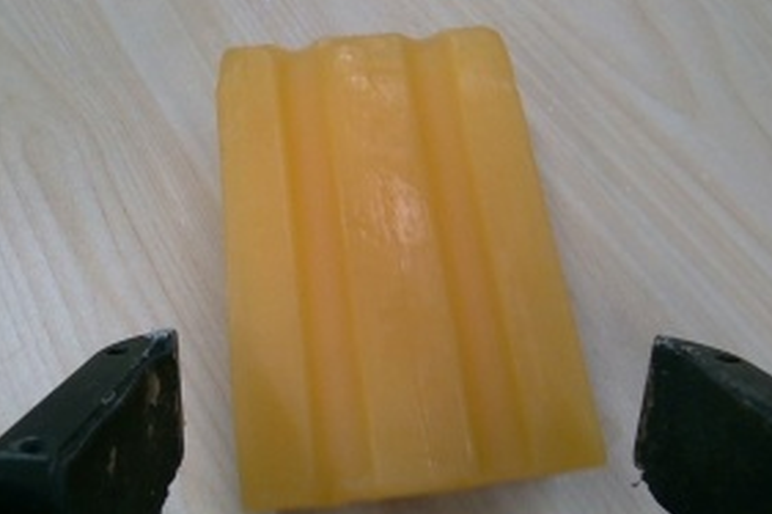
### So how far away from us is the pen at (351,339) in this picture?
Not in the image

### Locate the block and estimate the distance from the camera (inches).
(402,265), 5.0 in

